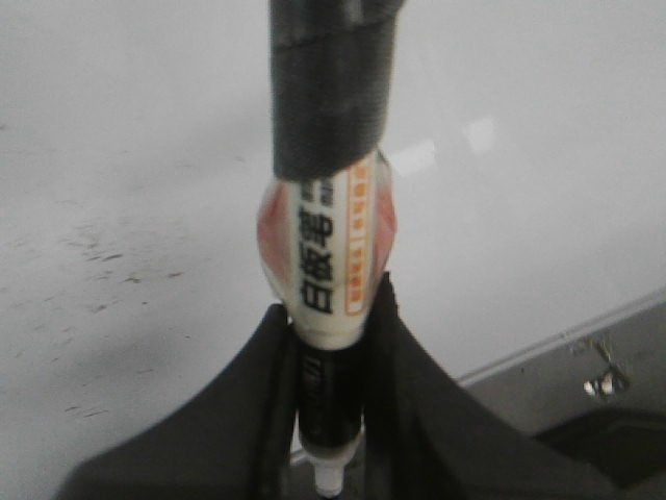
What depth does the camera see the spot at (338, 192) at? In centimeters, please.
The depth is 9.0 centimeters.
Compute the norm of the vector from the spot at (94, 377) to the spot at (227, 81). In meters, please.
Straight line: 0.185 meters.
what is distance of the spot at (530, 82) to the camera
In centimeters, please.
Around 24.8 centimeters.
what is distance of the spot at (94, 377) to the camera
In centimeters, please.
Its depth is about 28.3 centimeters.
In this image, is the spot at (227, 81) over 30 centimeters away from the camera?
No
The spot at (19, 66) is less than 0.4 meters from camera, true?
Yes
